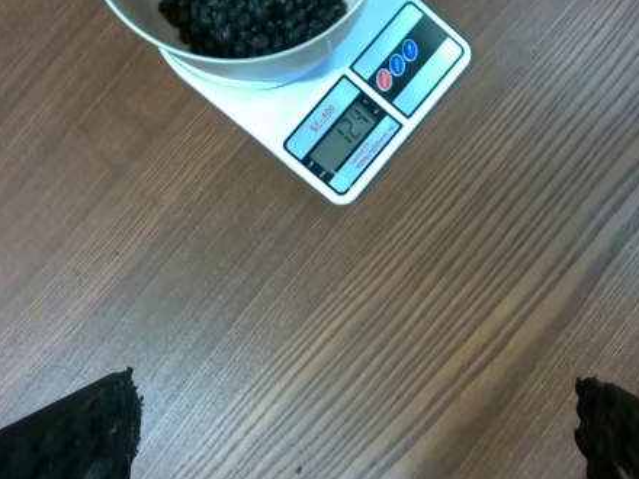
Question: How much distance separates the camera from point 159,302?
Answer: around 34.7 cm

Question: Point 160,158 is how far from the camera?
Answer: around 35.5 cm

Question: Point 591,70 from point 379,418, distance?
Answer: around 30.3 cm

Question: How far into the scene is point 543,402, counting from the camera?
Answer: around 32.1 cm

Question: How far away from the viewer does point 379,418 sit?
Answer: around 32.9 cm

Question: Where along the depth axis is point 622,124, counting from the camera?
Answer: around 33.1 cm

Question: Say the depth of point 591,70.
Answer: around 33.5 cm

